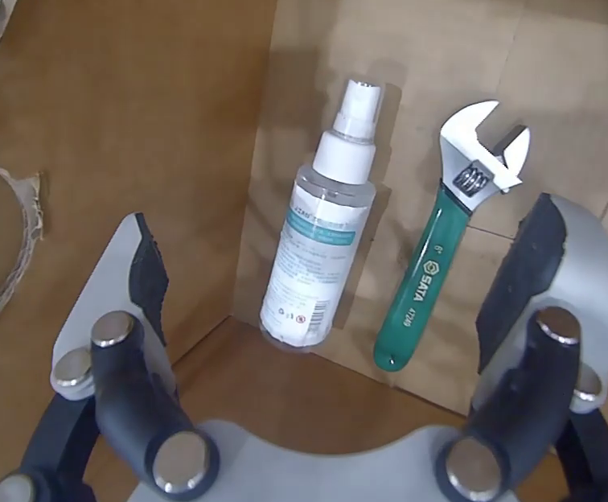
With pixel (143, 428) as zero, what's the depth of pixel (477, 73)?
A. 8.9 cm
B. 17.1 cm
A

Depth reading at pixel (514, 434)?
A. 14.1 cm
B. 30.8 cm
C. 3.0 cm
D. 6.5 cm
D

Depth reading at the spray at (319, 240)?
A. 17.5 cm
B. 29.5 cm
A

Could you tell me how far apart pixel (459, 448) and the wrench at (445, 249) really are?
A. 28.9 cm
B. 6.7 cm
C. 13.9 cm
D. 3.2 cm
C

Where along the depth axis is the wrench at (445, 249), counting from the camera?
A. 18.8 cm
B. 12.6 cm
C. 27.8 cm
A

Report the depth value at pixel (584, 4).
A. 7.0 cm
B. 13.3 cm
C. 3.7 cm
B

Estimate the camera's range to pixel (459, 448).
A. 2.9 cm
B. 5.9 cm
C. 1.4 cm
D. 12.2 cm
B

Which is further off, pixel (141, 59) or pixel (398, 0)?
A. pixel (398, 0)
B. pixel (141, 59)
A

